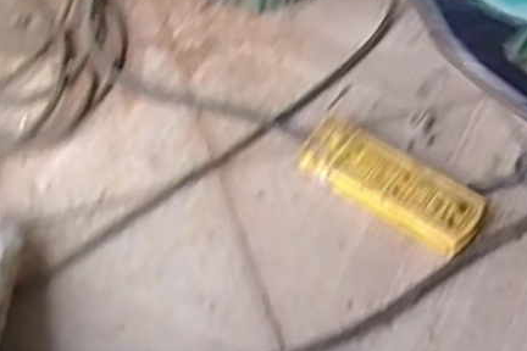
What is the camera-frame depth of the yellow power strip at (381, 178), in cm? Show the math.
Edges: (307, 138), (476, 235)
True size across the view ~ 18.8 cm
Size in pixels = sqrt((476 - 307)**2 + (235 - 138)**2) = 195 px
Focal length ~ 870 px
Depth = focal length * true size / size in pixels = 870 * 18.8 / 195 = 83.9 cm
